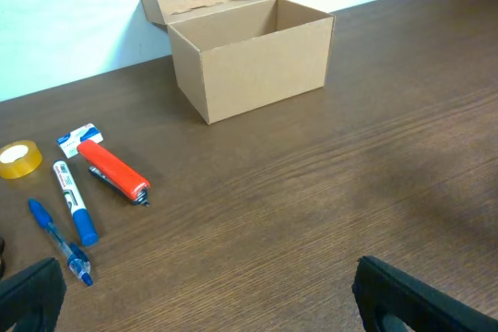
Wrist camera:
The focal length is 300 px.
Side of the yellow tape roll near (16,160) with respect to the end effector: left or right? left
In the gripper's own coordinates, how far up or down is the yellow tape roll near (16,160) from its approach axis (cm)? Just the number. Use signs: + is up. -8.1
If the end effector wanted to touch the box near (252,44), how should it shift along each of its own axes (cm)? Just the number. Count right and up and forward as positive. [+4.8, +4.6, +32.2]
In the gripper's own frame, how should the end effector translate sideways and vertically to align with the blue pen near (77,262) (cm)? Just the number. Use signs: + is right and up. [-11.7, -11.8]
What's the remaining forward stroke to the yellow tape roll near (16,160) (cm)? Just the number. 26.2
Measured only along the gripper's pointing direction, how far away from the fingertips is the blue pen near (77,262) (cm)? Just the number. 12.6
